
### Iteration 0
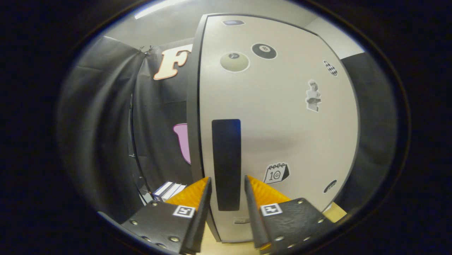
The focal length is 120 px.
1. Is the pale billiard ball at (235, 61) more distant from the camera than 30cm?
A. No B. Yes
A.

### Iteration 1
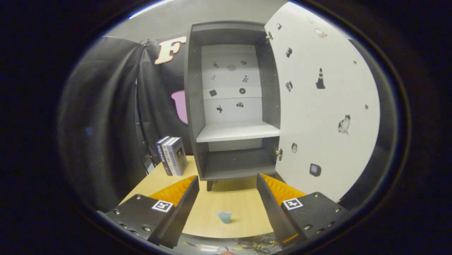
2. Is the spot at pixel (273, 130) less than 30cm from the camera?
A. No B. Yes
A.
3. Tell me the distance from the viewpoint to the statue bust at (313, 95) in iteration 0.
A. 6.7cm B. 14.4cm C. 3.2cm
B.
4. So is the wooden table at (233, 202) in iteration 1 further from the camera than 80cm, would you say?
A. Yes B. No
B.
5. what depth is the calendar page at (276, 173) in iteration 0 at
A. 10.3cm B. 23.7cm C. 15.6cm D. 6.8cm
C.
